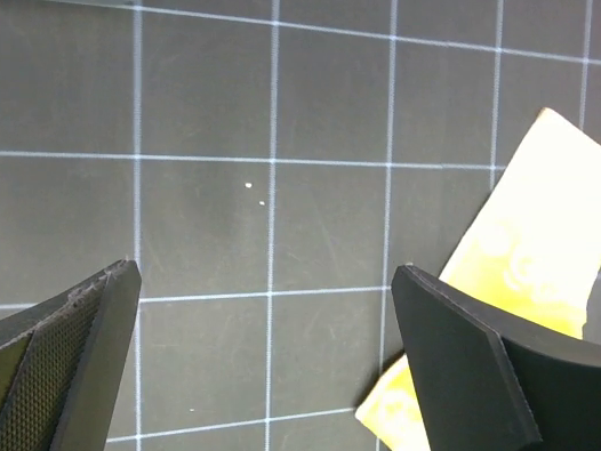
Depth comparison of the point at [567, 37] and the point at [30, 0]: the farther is the point at [567, 37].
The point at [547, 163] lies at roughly 44 cm from the camera.
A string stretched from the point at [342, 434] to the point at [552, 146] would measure 34 cm.
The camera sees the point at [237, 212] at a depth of 35 cm.
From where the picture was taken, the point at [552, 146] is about 44 cm away.
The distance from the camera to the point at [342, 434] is 40 cm.
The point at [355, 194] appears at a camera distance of 38 cm.
